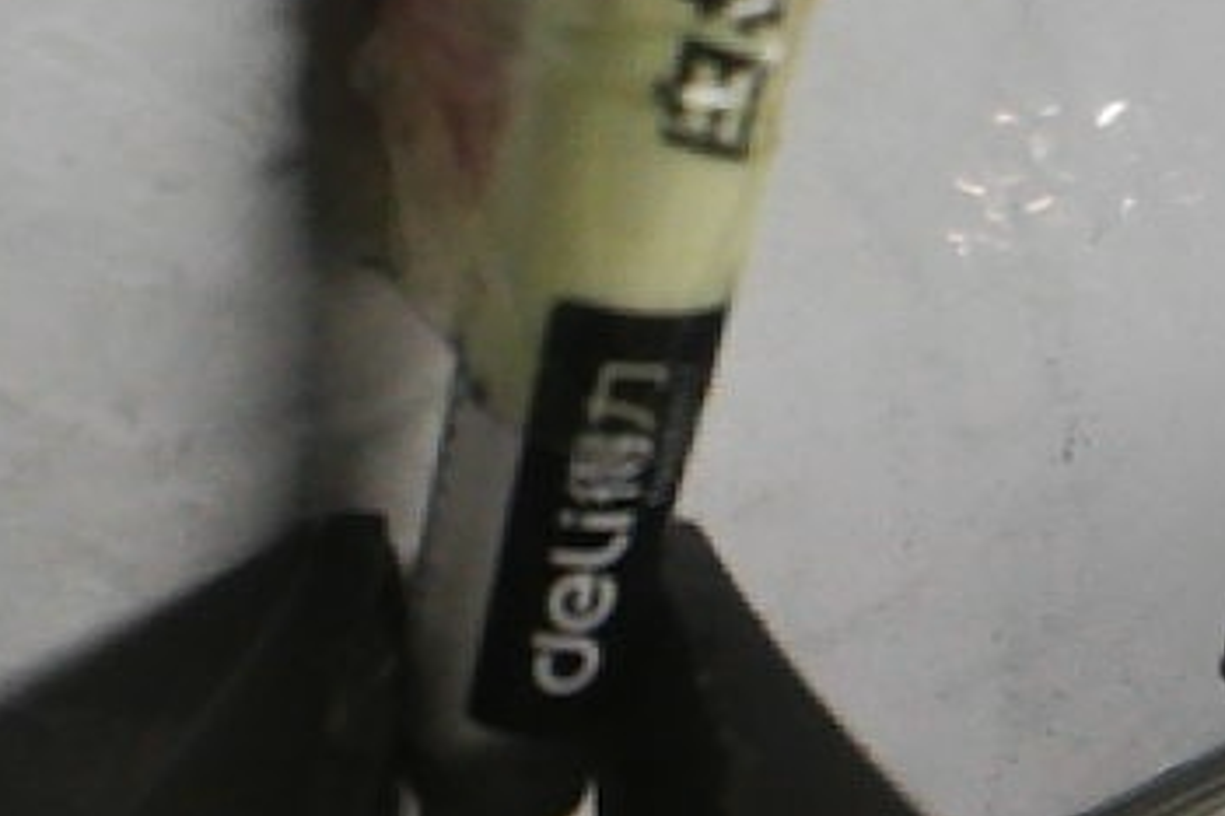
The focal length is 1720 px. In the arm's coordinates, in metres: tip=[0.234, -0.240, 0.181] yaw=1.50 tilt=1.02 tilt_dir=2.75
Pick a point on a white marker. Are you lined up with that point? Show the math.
White marker: at (708, 89)
Going straight down, the gripper lands at: (510, 649)
Gap right in the picture ≈ -0.014 m, ignoring height (the point only appears right of the landing spot because of the viewpoint)
Gap up in the picture ≈ 0.013 m
Picture right, in the arm's axes = (cos(yaw), sin(yaw)) = (cos(1.50), sin(1.50)) = (0.071, 0.997)
Picture up, in the arm's axes = (-sin(yaw), cos(yaw)) = (-0.997, 0.071)
Move = gap right * picture right + gap up * picture up = -0.014 * (0.071, 0.997) + 0.013 * (-0.997, 0.071) = (-0.014, -0.013) m
Target = tip + move = (0.234, -0.240) + (-0.014, -0.013) = (0.220, -0.253) m
Length of the move = sqrt((-0.014)^2 + (-0.013)^2) = 0.019 m
Lined up (within 0.02 m)? 0.019 < 0.02, so yes
